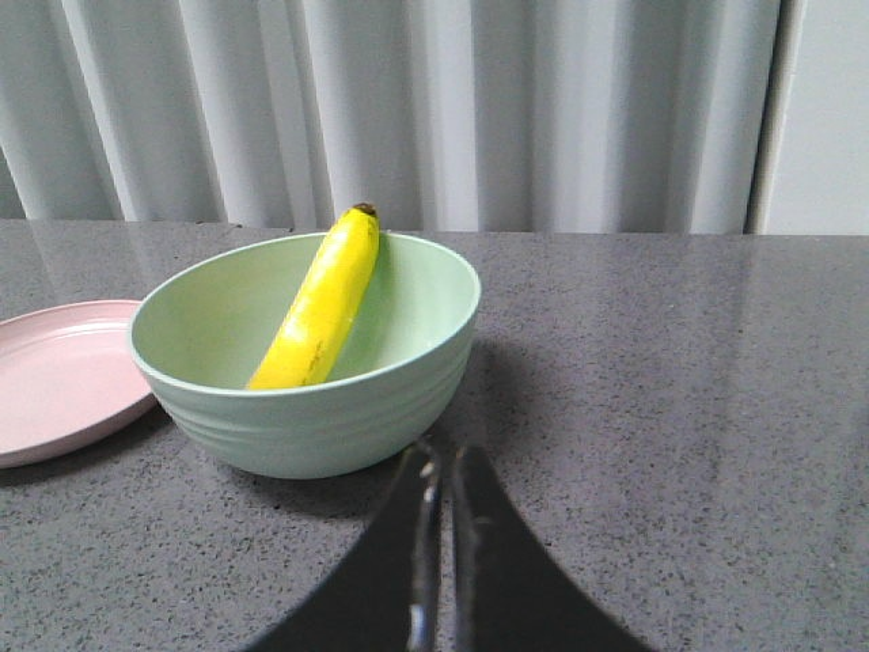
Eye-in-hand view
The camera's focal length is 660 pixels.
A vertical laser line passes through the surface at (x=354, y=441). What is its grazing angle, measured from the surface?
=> 20 deg.
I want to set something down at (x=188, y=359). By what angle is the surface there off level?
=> 70 deg.
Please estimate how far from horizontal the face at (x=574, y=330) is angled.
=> 0 deg.
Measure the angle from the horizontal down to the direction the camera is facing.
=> 29 deg.
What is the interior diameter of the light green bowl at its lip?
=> 0.19 m.
